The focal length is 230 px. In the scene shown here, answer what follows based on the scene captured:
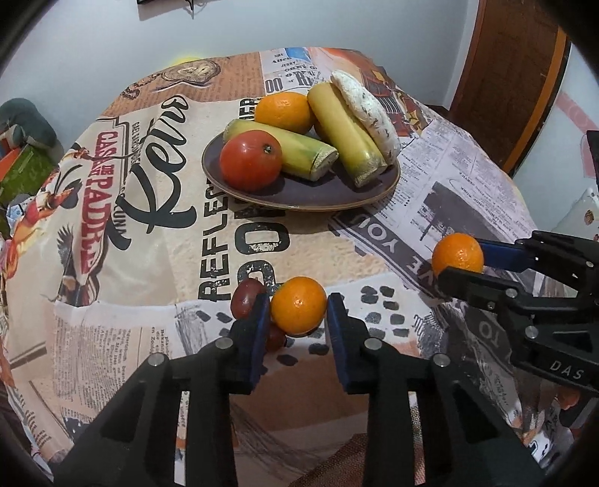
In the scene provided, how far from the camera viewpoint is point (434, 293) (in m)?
0.14

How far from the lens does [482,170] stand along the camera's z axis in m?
0.24

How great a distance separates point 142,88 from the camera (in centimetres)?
29.1

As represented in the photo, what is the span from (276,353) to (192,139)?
26.8cm

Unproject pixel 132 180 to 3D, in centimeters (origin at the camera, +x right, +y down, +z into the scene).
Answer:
(-17.2, -6.2, 18.4)

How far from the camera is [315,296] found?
0.12 metres

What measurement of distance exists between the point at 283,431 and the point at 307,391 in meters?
0.03

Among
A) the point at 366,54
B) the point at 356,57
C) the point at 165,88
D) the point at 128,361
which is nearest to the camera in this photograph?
the point at 128,361

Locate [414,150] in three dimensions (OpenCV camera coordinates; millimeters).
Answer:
(144, -115, 248)

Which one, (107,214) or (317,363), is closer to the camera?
(317,363)

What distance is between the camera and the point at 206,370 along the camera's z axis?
0.06 metres

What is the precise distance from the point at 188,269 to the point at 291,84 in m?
0.35

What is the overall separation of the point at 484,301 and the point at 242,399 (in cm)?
13.8

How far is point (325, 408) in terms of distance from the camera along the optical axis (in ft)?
0.33

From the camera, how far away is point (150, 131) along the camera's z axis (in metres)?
0.23

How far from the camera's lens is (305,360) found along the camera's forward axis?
122mm

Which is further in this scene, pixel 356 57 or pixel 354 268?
pixel 356 57
